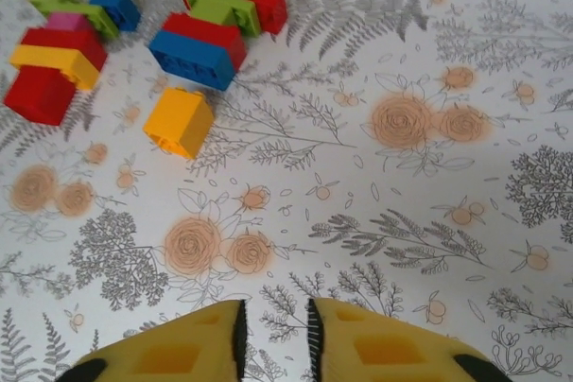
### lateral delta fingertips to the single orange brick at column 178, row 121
0.067 m left.

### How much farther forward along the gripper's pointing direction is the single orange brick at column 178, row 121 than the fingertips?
0.182 m.

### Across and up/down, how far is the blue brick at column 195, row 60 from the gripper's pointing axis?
0.058 m left, 0.033 m up.

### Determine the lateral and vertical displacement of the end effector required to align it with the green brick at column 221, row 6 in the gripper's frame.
0.040 m left, 0.070 m up.

